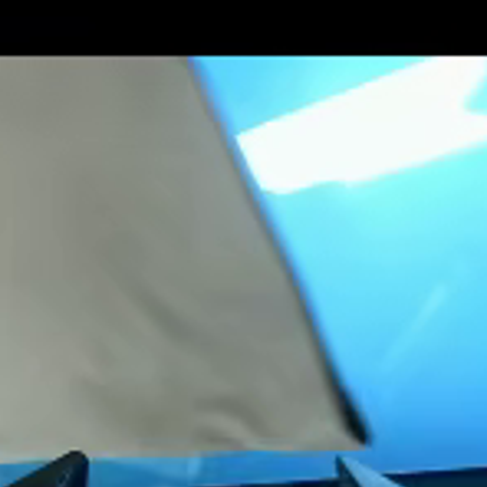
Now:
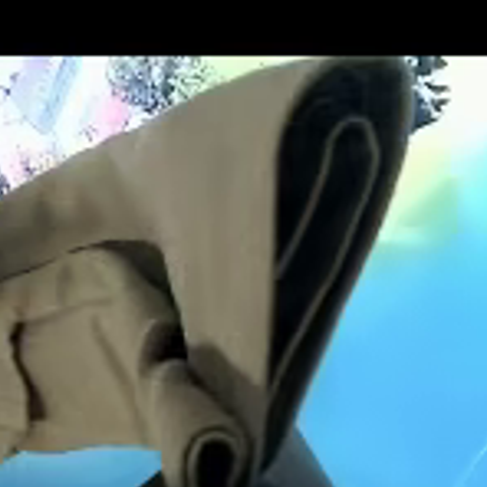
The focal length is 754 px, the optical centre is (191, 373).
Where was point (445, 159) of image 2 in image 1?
out of view
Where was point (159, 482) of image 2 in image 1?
on the gripper
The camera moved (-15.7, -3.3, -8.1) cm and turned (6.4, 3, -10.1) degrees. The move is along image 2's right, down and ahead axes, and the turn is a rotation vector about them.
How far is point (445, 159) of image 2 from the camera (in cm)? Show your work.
In image 1: out of view, so can't triangulate
Estimated depth ≈ 32.8 cm
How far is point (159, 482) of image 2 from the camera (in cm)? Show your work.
In image 1: it moves with the camera, so can't triangulate
Estimated depth ≈ 14.7 cm
